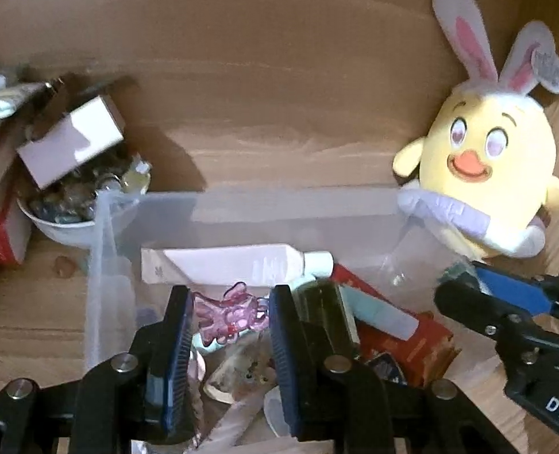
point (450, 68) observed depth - 34 cm.
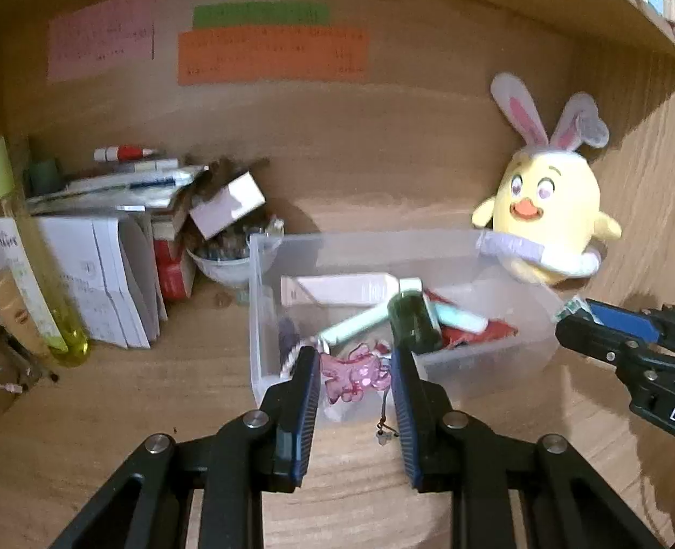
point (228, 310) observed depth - 33 cm.
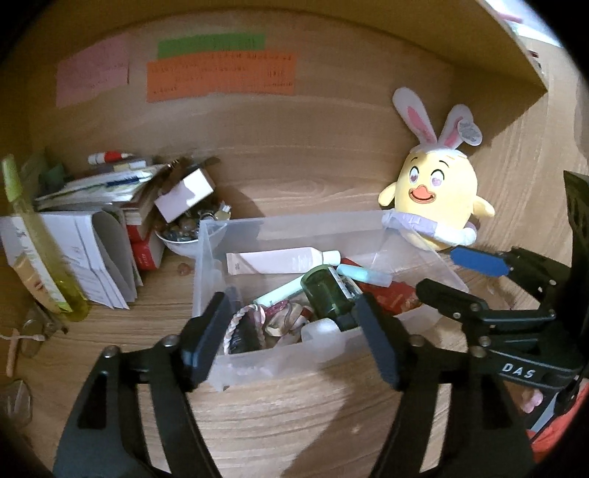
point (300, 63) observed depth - 25 cm.
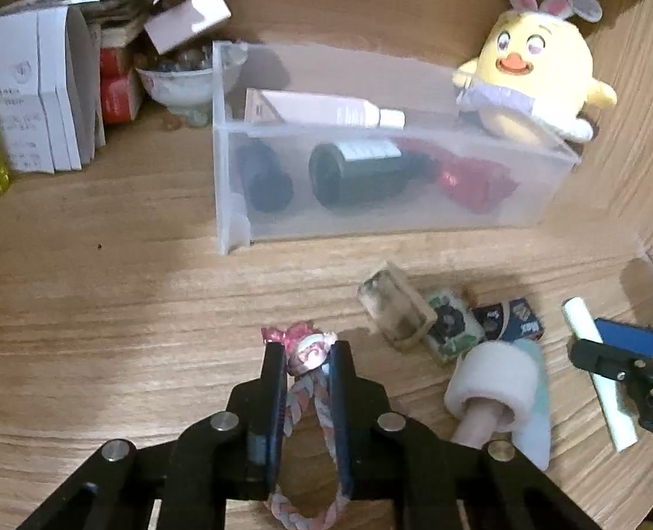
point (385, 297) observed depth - 17 cm.
